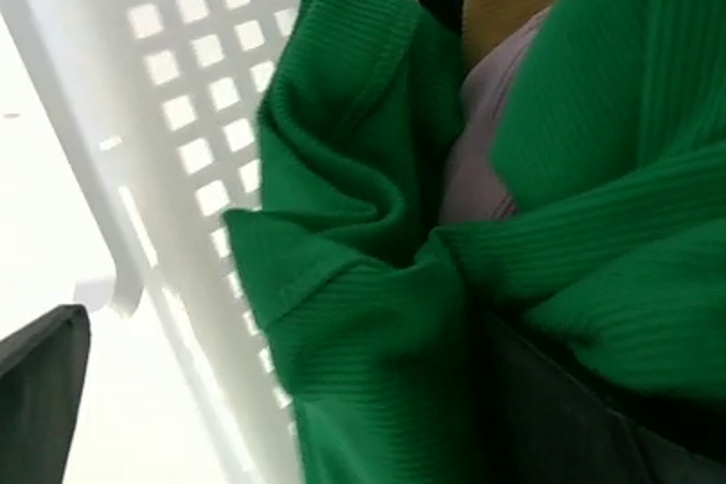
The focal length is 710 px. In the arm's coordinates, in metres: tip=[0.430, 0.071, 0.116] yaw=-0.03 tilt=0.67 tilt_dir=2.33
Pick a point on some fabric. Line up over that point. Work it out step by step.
Fabric: pixel (674, 159)
Where the gripper would land: (432, 178)
Gap right in the image ≈ 0.066 m
Gap up in the image ≈ 0.051 m
Image right, in the arm's axes = (cos(yaw), sin(yaw)) = (cos(-0.03), sin(-0.03)) = (1.000, -0.030)
Image up, in the arm's axes = (-sin(yaw), cos(yaw)) = (0.030, 1.000)
Move = gap right × image right + gap up × image up = 0.066 × (1.000, -0.030) + 0.051 × (0.030, 1.000) = (0.068, 0.049) m
Target = tip + move = (0.430, 0.071) + (0.068, 0.049) = (0.498, 0.120) m
Distance to move = √(0.068² + 0.049²) = 0.084 m
Lined up before the move (within 0.02 m)? 0.084 ≥ 0.02, so no
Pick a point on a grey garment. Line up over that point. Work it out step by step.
Grey garment: pixel (478, 195)
Where the gripper would land: (432, 178)
Gap right in the image ≈ 0.041 m
Gap up in the image ≈ 0.037 m (measured parallel to the ground, though from here the point appears below the landing spot)
Image right, in the arm's axes = (cos(yaw), sin(yaw)) = (cos(-0.03), sin(-0.03)) = (1.000, -0.030)
Image up, in the arm's axes = (-sin(yaw), cos(yaw)) = (0.030, 1.000)
Move = gap right × image right + gap up × image up = 0.041 × (1.000, -0.030) + 0.037 × (0.030, 1.000) = (0.042, 0.036) m
Target = tip + move = (0.430, 0.071) + (0.042, 0.036) = (0.472, 0.107) m
Distance to move = √(0.042² + 0.036²) = 0.055 m
Lined up before the move (within 0.02 m)? 0.055 ≥ 0.02, so no
